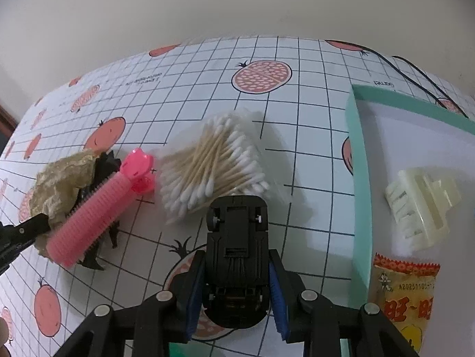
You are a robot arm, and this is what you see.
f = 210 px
Question: If I'm looking through this camera, how far away is the black toy car at (237, 234)?
Answer: The depth of the black toy car at (237, 234) is 0.108 m.

Question: How far does the camera sit from the teal tray at (359, 199)?
Answer: The estimated depth of the teal tray at (359, 199) from the camera is 0.119 m.

Question: In terms of distance to the camera, which is greater: the black clip at (104, 164) or the pink roller at (92, 216)?
Answer: Between the black clip at (104, 164) and the pink roller at (92, 216), the greater distance from the camera belongs to the black clip.

Question: How far should the jaws open to grab the black toy car at (237, 234)?
Answer: Measured across, the black toy car at (237, 234) comes to 0.032 m.

Question: What is the distance between the teal tray at (359, 199) and the black toy car at (237, 234), measured point to point?
Answer: The segment joining the teal tray at (359, 199) and the black toy car at (237, 234) has a length of 0.082 m.

